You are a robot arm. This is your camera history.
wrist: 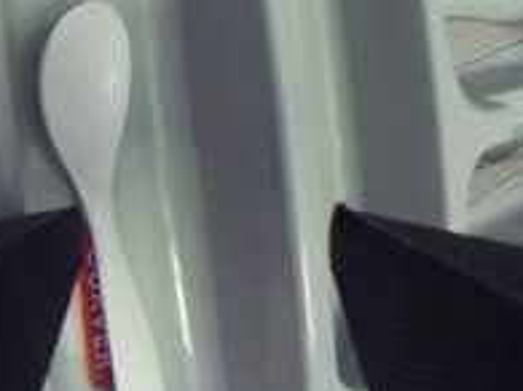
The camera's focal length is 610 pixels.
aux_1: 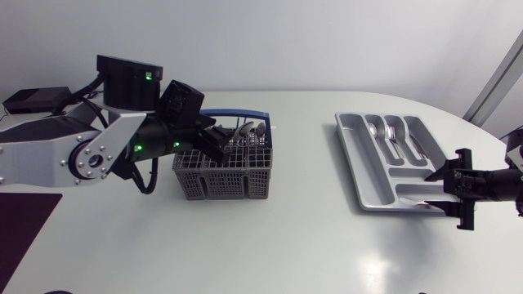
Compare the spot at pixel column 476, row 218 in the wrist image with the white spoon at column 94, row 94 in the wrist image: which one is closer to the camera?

the white spoon at column 94, row 94 in the wrist image

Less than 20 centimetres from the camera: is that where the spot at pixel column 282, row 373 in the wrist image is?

yes

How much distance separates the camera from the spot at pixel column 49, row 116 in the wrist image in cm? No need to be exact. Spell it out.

thirteen centimetres

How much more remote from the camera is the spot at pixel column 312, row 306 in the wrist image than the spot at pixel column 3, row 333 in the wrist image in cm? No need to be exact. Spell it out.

six centimetres

